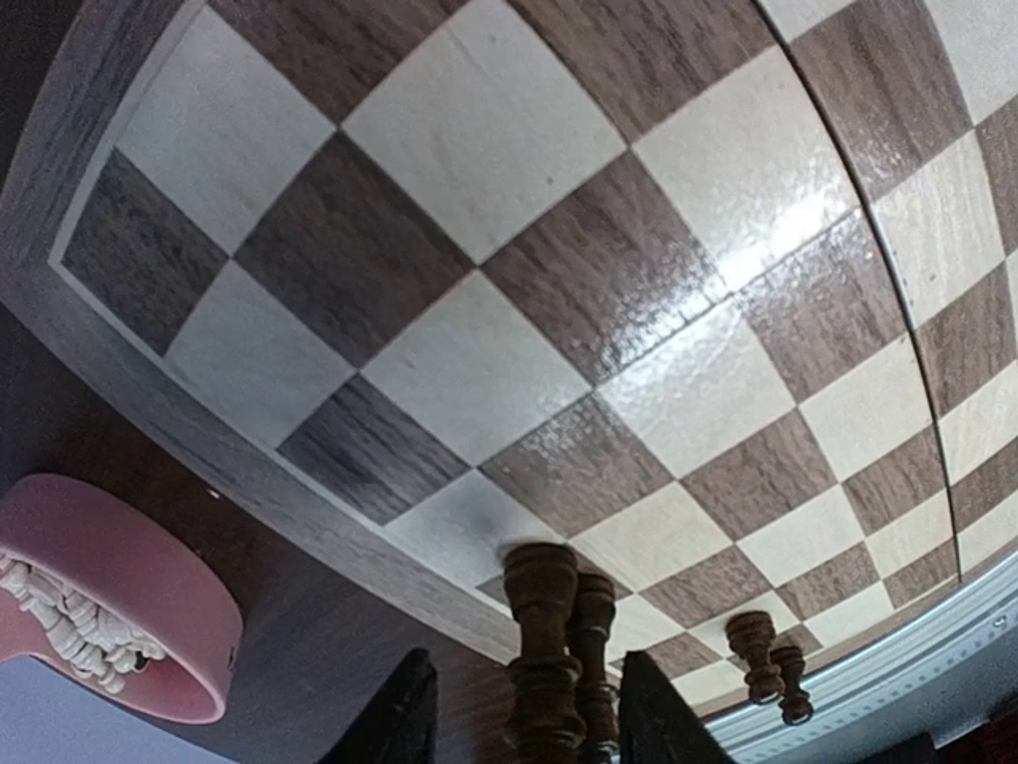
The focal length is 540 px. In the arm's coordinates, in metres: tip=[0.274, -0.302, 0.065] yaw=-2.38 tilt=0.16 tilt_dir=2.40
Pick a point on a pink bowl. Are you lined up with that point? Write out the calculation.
Pink bowl: at (66, 526)
Where the gripper would land: (528, 648)
Error right in the picture ~ -0.152 m
Error up in the picture ~ -0.012 m (measured parallel to the ground, though from here the point appears above the landing spot)
Picture right, in the arm's axes = (cos(yaw), sin(yaw)) = (cos(-2.38), sin(-2.38)) = (-0.724, -0.690)
Picture up, in the arm's axes = (-sin(yaw), cos(yaw)) = (0.690, -0.724)
Move = error right * picture right + error up * picture up = -0.152 * (-0.724, -0.690) + (-0.012) * (0.690, -0.724) = (0.102, 0.114) m
New position = tip + move = (0.274, -0.302) + (0.102, 0.114) = (0.376, -0.188) m
Length of the move = sqrt(0.102**2 + 0.114**2) = 0.153 m
Lined up (within 0.02 m)? 0.153 >= 0.02, so no
